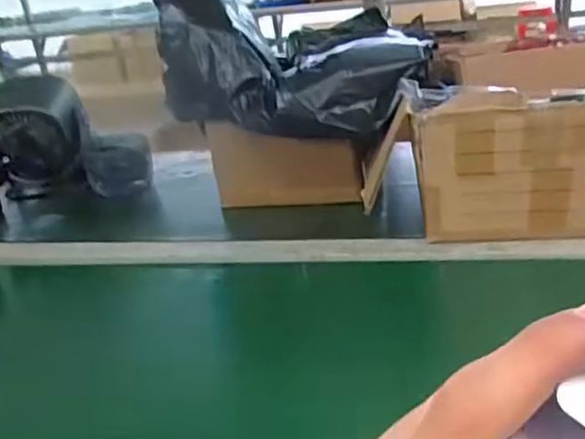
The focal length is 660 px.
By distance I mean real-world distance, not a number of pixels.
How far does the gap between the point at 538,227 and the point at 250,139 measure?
42.4 cm

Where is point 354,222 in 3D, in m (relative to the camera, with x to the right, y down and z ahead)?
(0.100, 0.004, 1.043)

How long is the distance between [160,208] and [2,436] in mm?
447

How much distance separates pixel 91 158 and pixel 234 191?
0.953 ft

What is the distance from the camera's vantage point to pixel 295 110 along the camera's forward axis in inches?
31.91

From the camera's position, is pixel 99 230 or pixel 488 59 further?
pixel 99 230

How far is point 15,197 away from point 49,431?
1.634ft

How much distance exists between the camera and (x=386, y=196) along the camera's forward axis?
103.2 cm

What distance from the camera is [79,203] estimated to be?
1089 millimetres

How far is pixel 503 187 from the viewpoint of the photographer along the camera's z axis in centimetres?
75.5

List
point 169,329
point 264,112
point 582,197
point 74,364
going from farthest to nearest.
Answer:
1. point 169,329
2. point 74,364
3. point 264,112
4. point 582,197

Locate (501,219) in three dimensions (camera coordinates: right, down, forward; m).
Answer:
(0.250, 0.000, 0.773)

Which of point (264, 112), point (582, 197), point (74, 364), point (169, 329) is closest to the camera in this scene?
point (582, 197)

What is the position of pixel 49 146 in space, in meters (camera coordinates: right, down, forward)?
(-0.396, -0.120, 1.140)

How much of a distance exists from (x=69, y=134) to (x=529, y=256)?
2.518ft

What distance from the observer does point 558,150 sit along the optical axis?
2.377 ft

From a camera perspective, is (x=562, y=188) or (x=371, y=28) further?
(x=371, y=28)

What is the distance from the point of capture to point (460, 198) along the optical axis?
75.9cm

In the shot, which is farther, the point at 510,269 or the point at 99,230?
the point at 99,230

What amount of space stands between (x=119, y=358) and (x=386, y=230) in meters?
0.436

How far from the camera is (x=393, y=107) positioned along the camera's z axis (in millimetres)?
814

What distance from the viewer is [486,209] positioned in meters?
0.767

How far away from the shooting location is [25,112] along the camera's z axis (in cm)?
109.5
